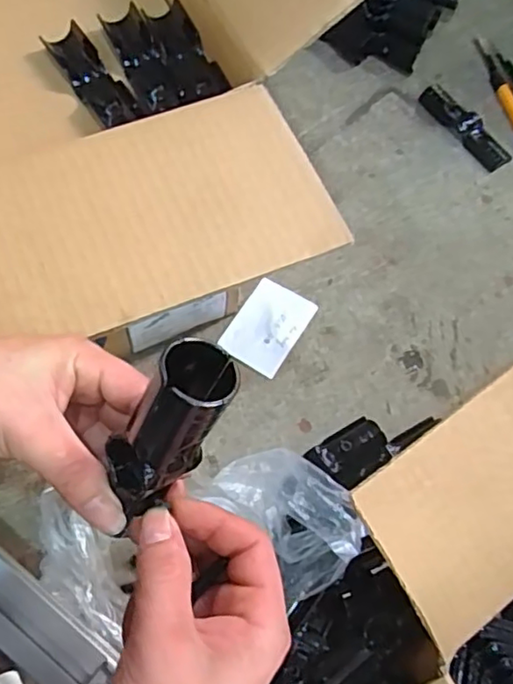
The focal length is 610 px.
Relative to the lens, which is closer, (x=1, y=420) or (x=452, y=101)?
(x=1, y=420)

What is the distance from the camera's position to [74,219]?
1.168 feet

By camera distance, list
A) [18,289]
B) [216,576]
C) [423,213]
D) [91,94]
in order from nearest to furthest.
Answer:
[216,576] < [18,289] < [91,94] < [423,213]

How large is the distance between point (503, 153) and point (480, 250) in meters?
0.131

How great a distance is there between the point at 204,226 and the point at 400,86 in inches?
20.59

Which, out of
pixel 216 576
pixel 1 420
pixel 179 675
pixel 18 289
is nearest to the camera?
pixel 179 675

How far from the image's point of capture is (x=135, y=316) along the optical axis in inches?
13.31

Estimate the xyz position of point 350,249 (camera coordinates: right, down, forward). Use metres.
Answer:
(0.101, -0.100, 0.687)

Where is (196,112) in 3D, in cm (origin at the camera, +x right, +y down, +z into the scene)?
(-3.9, -14.7, 40.3)

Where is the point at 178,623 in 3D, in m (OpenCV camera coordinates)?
(-0.031, 0.113, 0.238)

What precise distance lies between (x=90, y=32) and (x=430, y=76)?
0.445 m

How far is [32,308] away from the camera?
1.097ft

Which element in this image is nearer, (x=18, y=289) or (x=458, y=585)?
(x=18, y=289)

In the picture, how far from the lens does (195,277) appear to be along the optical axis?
34.8 centimetres

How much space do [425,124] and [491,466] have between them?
482 millimetres

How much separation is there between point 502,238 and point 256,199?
43.0 cm

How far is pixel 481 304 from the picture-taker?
67.5cm

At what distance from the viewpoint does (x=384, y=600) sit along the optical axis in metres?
0.468

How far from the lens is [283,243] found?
1.197ft

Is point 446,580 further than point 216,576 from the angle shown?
Yes

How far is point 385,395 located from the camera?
62.4 cm

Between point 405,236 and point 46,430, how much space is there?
0.526 metres

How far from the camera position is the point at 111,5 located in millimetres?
521
